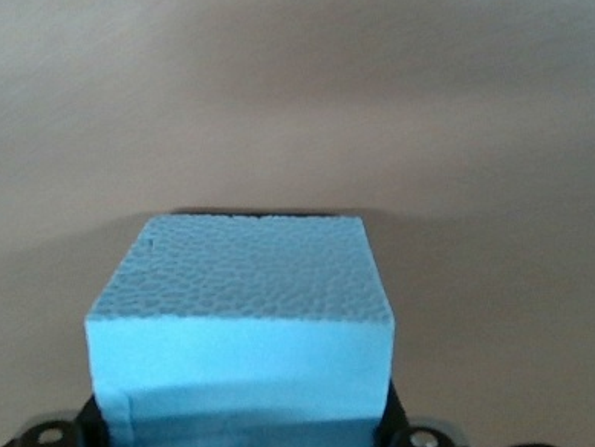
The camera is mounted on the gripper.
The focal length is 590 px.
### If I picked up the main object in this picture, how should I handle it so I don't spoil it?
Grip gently; avoid denting or tearing it

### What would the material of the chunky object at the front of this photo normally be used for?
Cushioning or padding

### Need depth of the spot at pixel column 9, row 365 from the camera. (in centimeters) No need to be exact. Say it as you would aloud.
eighteen centimetres

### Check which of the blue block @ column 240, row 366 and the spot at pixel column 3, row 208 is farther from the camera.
the spot at pixel column 3, row 208

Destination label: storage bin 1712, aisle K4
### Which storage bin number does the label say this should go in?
Bin 1712

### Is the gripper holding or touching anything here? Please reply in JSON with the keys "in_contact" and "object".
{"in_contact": true, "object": "blue foam block"}

